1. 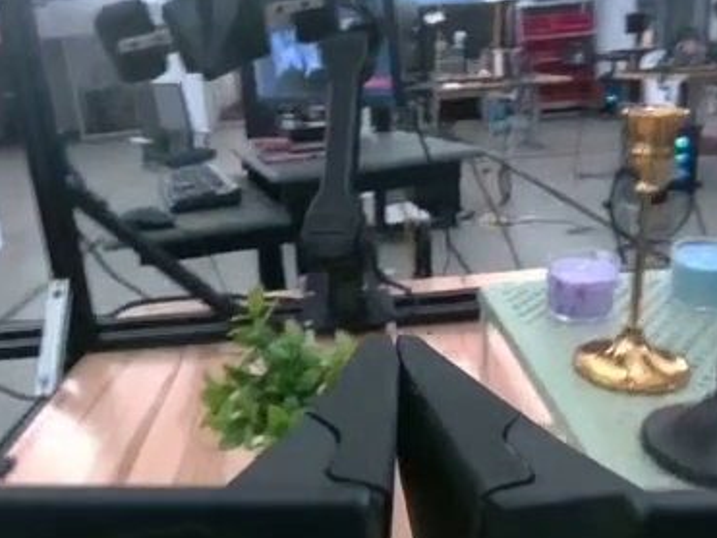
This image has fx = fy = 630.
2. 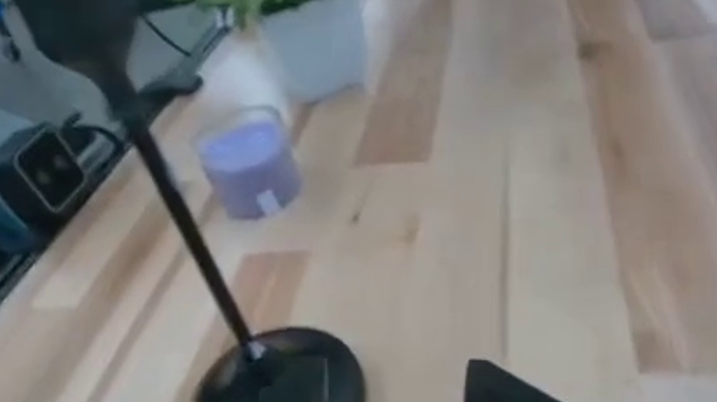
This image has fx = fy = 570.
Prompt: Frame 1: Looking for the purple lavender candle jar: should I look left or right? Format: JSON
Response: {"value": "right"}

